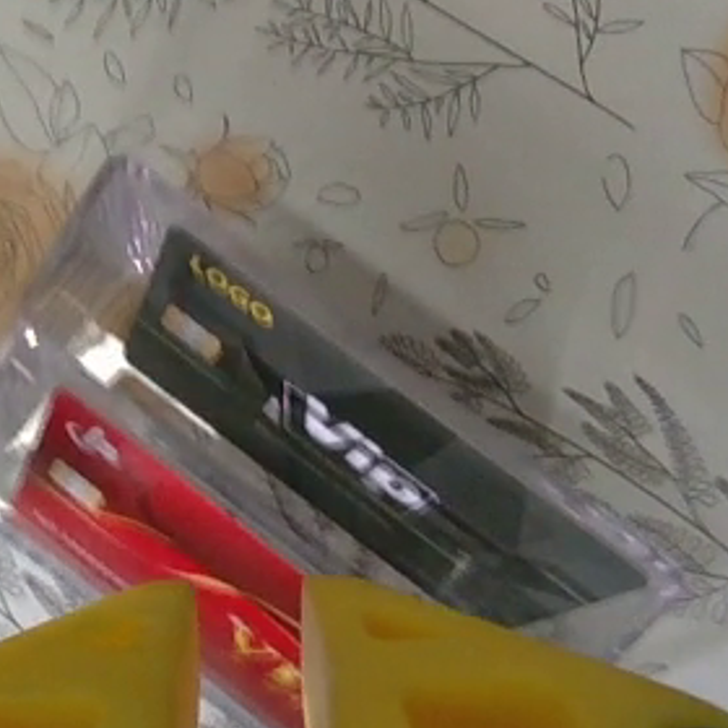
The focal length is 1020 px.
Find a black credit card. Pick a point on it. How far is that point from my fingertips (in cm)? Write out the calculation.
Where the fingertips would meet: at (252, 627), depth ≈ 9.3 cm
Black credit card: at (217, 344), depth ≈ 16.9 cm
Ahead = object depth - fingertip depth = 16.9 - 9.3 = 7.6 cm
Right of the fingertips ≈ -0.5 cm
Down from the fingertips ≈ -1.8 cm
Straight-line distance = sqrt(ahead^2 + right^2 + down^2) = sqrt(7.6^2 + (-0.5)^2 + (-1.8)^2) = 7.8 cm
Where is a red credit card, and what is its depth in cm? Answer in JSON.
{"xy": [94, 500], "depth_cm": 18.7}
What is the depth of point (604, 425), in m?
0.203
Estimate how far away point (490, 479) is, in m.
0.148
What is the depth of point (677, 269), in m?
0.201
